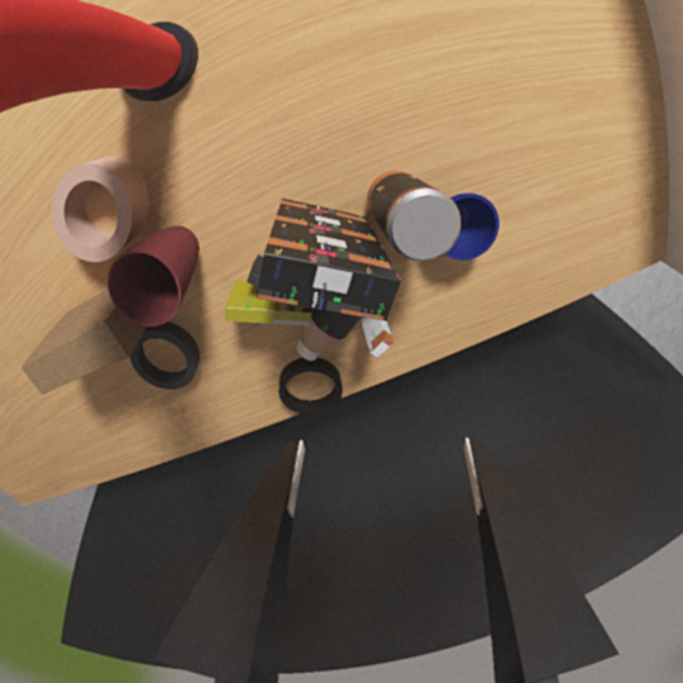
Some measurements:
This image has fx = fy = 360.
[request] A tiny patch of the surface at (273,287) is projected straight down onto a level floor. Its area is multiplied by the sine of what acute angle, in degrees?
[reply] 90 deg
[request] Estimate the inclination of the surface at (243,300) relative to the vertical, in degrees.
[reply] 0 deg
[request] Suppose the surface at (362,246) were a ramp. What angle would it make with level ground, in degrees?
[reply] 90 deg
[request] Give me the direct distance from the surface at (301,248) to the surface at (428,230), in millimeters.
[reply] 110 mm
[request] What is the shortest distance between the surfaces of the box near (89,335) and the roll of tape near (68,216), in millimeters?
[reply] 41 mm
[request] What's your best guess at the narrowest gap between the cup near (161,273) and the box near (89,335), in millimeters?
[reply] 10 mm
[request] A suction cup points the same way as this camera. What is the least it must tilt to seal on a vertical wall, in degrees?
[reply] 55 deg
